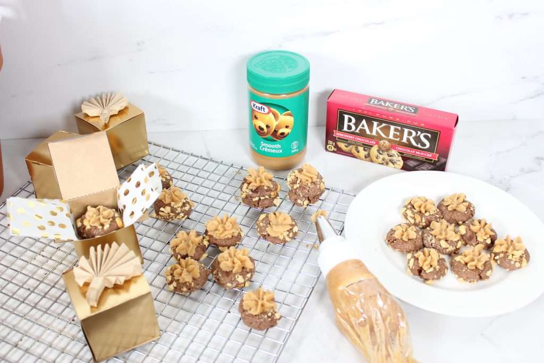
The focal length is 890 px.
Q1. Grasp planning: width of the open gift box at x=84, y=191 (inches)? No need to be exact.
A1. 7 inches

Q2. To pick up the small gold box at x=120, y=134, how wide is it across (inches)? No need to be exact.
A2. 3 inches

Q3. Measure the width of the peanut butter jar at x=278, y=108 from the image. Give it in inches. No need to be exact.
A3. 3 inches

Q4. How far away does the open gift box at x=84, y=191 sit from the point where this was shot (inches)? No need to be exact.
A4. 38 inches

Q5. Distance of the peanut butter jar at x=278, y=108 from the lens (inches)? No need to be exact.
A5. 42 inches

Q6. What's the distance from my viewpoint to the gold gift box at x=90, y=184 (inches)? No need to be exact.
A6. 38 inches

